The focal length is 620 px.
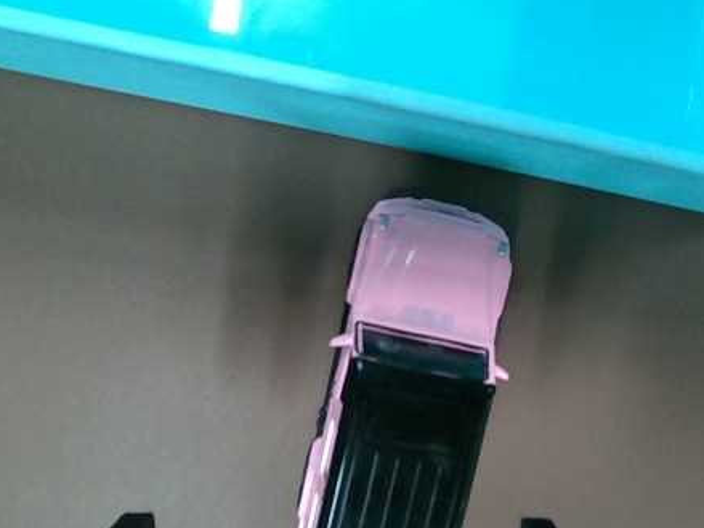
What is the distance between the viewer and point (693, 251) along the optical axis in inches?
8.86

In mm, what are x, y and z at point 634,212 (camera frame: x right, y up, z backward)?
(104, 19, -225)

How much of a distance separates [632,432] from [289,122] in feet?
0.554

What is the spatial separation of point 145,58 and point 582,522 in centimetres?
21.4

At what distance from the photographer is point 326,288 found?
22.2 cm

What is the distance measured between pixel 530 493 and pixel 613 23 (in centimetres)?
17.4

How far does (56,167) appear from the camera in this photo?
217mm

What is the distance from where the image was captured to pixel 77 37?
0.125 meters

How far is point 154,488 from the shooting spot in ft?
0.725

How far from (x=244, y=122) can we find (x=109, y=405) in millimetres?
110

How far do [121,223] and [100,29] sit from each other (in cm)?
10.2

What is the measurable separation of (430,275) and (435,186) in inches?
1.83

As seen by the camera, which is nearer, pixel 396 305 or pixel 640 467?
pixel 396 305

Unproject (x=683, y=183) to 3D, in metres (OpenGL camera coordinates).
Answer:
(0.086, 0.021, -0.157)

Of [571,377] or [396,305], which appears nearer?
[396,305]

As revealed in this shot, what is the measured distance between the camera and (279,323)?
22.1 cm

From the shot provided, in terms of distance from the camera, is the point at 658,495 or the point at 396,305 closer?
the point at 396,305

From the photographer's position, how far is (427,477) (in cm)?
17.9

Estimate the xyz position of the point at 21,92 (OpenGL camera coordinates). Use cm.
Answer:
(-11.0, 5.7, -21.6)

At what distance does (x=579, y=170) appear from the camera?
0.182m

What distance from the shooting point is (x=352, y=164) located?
0.221 metres
